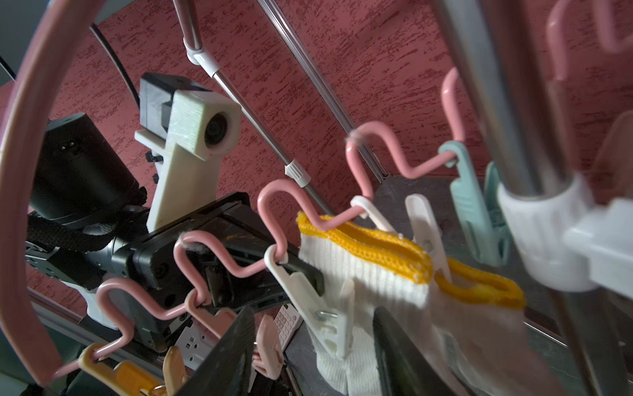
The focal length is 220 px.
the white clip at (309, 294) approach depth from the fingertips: 23 mm.
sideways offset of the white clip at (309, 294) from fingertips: 3 mm to the left.
